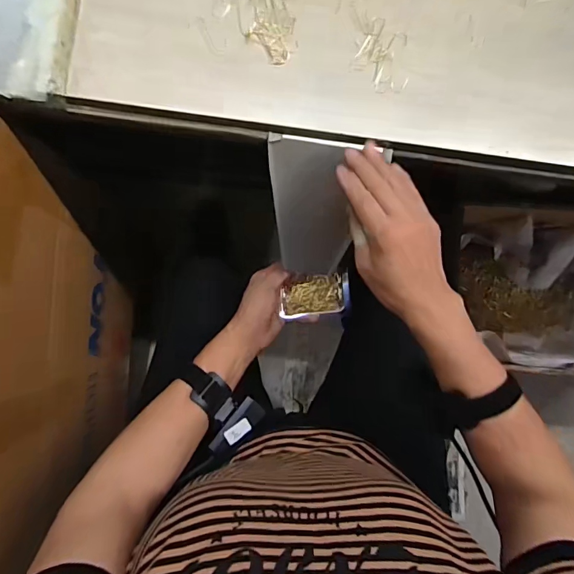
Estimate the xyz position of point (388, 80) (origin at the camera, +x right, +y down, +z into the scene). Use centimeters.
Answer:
(9.6, -19.4, 39.0)

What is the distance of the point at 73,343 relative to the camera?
573 millimetres

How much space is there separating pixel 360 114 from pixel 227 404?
328 millimetres

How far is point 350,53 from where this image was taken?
0.39 m

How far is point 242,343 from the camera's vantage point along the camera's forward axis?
48.3 cm

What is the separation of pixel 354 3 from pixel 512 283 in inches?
26.93

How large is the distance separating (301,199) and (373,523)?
0.953ft

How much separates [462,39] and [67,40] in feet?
1.19

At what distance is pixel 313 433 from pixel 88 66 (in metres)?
0.43

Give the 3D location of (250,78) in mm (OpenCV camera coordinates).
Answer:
(-33, -192, 387)

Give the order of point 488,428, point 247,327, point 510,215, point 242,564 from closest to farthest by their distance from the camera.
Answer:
1. point 242,564
2. point 488,428
3. point 247,327
4. point 510,215

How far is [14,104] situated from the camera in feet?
1.25

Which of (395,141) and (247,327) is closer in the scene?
(395,141)

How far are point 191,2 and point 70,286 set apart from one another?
14.37 inches

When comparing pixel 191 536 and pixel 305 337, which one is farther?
pixel 305 337

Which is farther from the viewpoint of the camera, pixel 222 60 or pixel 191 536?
pixel 222 60

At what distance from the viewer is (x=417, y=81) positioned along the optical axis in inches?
15.45

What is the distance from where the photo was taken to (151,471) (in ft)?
1.32

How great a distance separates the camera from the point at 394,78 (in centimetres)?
39.0

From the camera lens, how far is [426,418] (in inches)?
23.61

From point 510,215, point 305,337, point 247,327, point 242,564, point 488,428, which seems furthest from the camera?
point 305,337

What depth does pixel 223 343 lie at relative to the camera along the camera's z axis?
0.48 metres

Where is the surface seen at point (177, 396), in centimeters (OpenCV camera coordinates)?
(-11.1, 11.2, 44.2)
